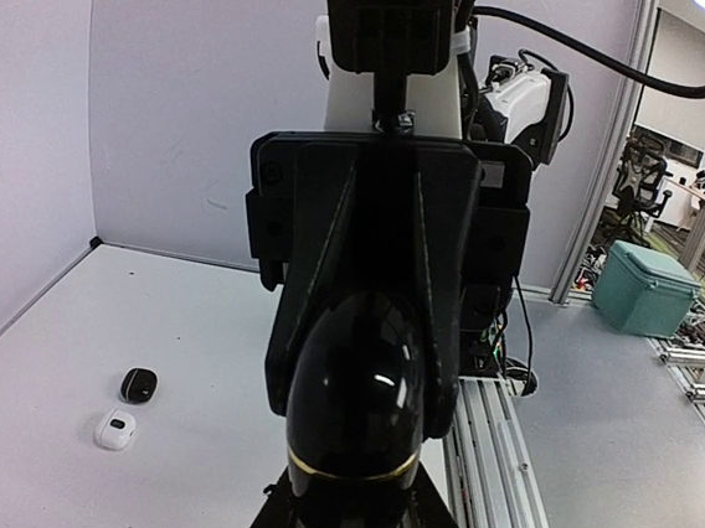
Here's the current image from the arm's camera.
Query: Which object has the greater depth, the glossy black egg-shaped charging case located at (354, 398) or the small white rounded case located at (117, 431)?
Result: the small white rounded case
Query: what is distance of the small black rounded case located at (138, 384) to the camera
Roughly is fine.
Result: around 0.49 m
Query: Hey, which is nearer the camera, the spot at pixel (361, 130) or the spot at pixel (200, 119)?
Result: the spot at pixel (361, 130)
